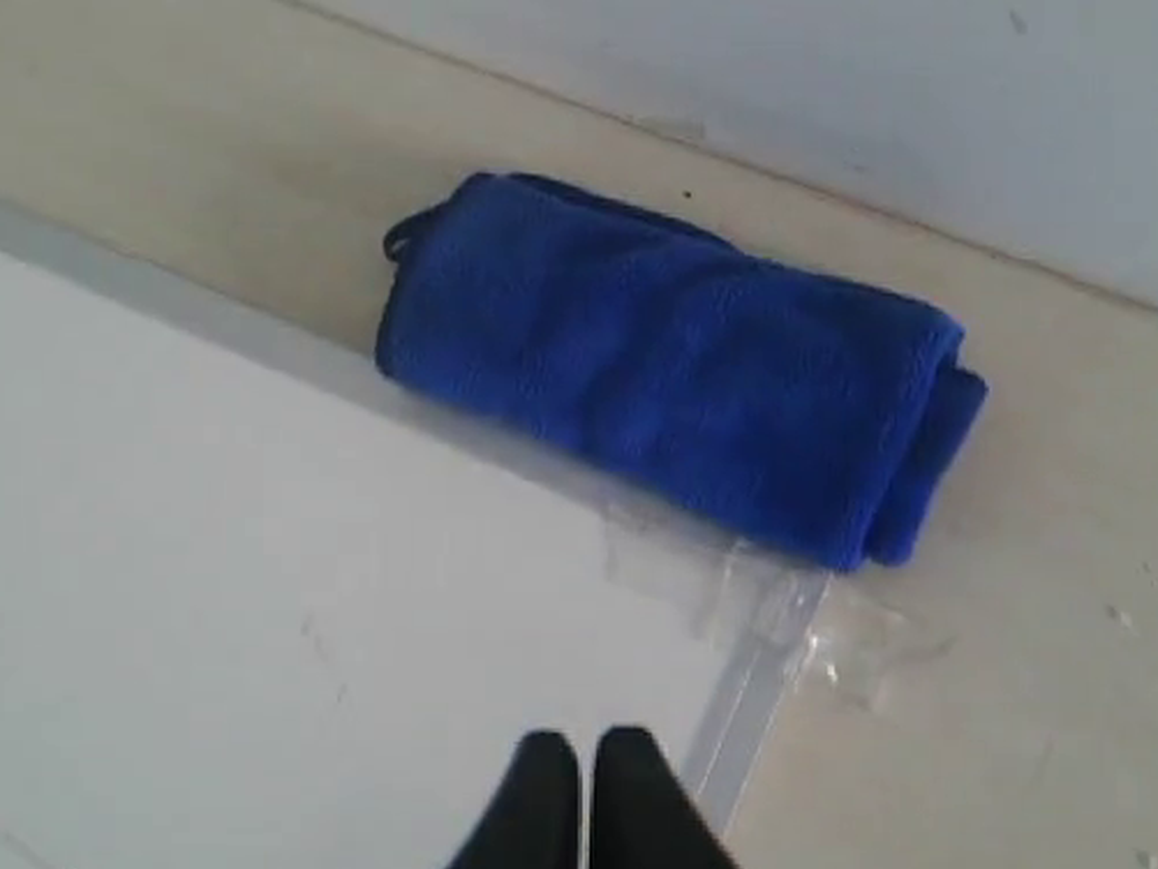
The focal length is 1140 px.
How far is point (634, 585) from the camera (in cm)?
31.0
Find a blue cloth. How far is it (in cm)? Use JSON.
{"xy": [678, 368], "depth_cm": 28.5}
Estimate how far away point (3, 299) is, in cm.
36.3
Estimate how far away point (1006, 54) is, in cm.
25.0
